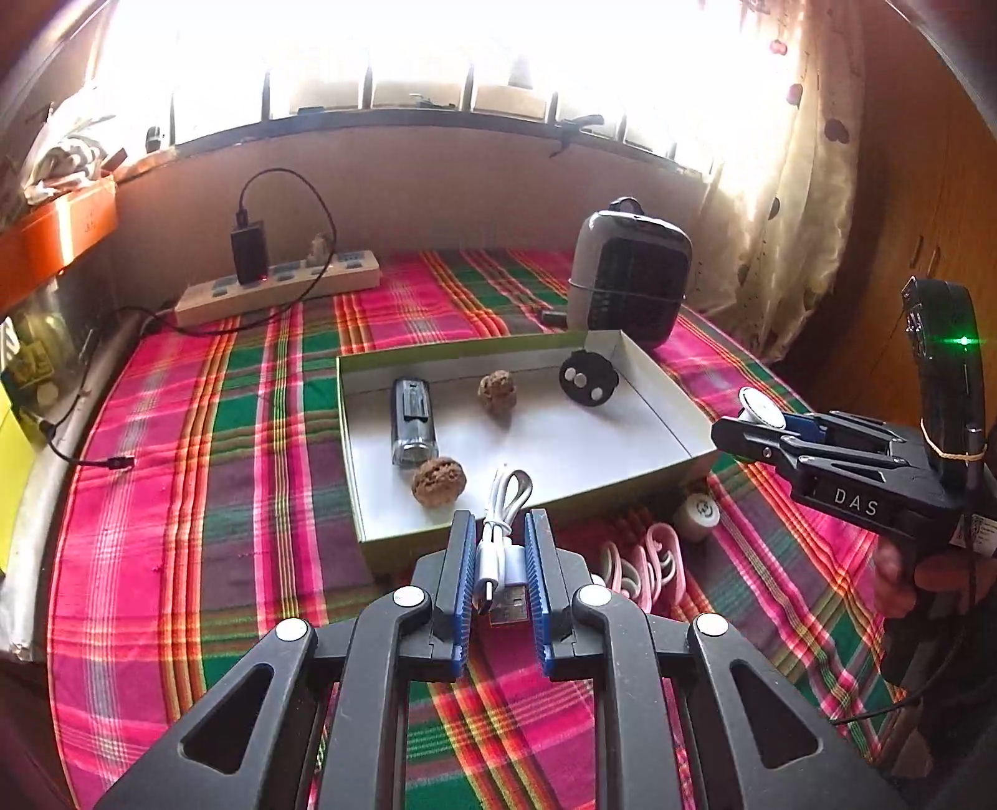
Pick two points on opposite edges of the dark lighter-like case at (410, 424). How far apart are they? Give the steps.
Physical span ≈ 2.4 cm
Edge pixels: (392, 424), (432, 424)
Span in the image = 432 − 392 = 40 px
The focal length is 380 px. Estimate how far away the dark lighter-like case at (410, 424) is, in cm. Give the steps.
Depth = focal length × physical span / span in the image = 380 × 2.4 / 40 = 22.8 cm
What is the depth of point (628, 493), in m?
0.21
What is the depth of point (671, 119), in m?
0.50
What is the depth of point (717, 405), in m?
0.33
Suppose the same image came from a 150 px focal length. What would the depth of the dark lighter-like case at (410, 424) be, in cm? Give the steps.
Depth = focal length × physical span / span in the image = 150 × 2.4 / 40 = 9.0 cm
